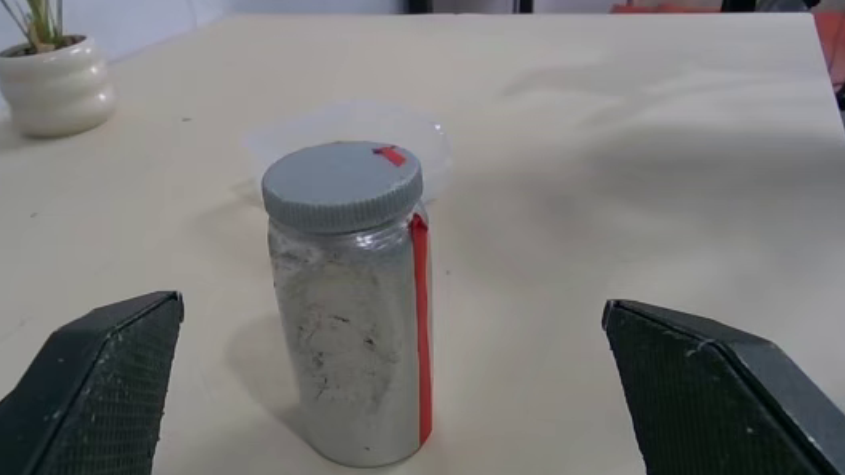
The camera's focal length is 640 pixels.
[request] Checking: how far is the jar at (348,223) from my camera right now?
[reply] 165 millimeters.
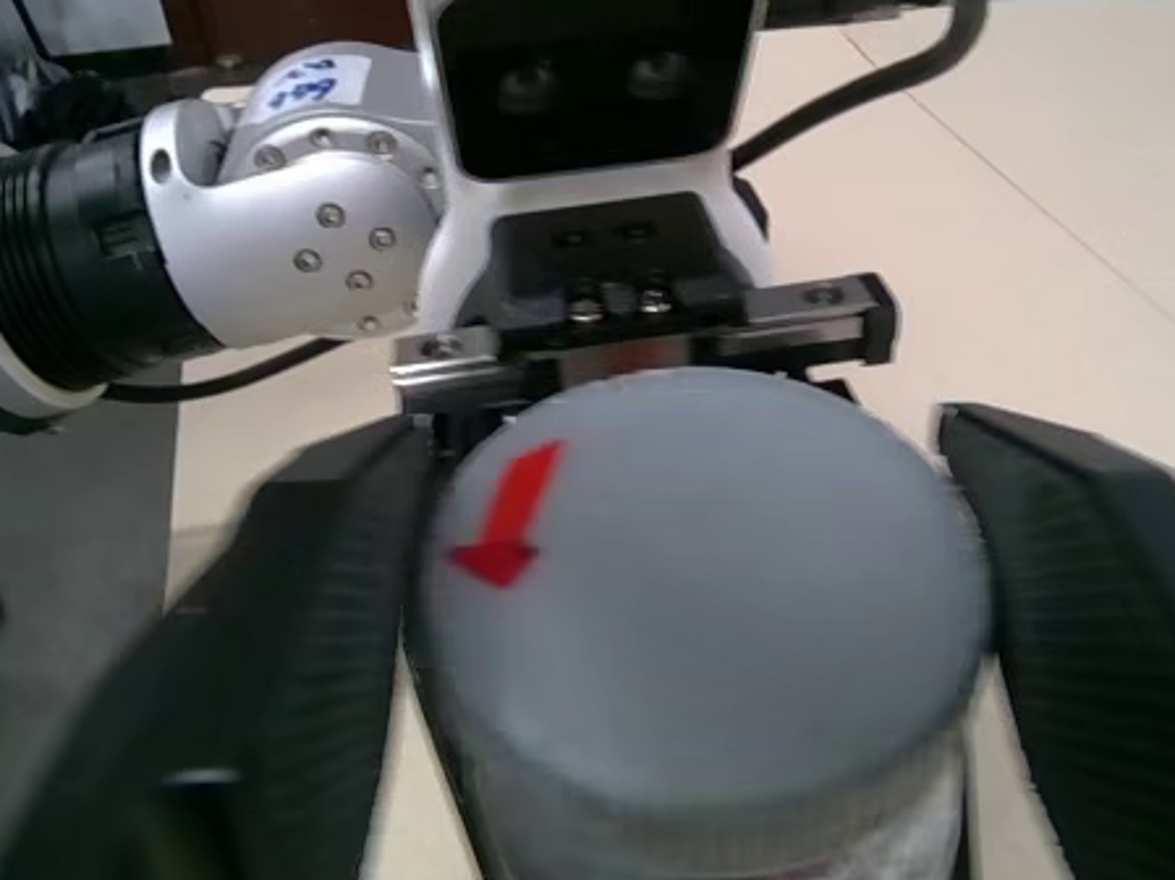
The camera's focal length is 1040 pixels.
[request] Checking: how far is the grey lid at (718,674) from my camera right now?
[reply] 78 millimeters.
